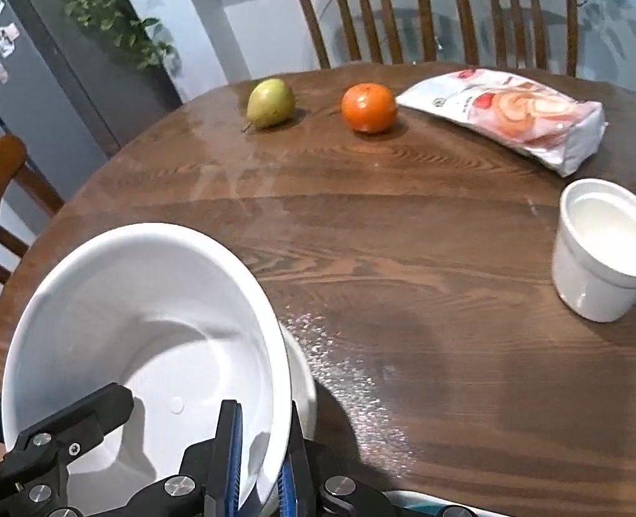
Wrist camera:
- How far does point [342, 16] lie from the point of view of this shot (cm)? A rough figure will do. Answer in JSON.
- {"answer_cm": 102}
- what depth is point [74, 325] at
I need it in cm. A rough figure will do. Answer in JSON.
- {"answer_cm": 13}
- Tell me the distance from the viewpoint to point [55, 368]. I need it in cm. A rough figure will do. Answer in JSON.
- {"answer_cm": 12}
- how much further back is point [480, 347] compared to point [212, 334]
I need it in cm. A rough figure will do. Answer in JSON.
- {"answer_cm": 8}
- nearer the camera? point [310, 20] or point [442, 91]
Answer in JSON.
- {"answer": "point [442, 91]"}
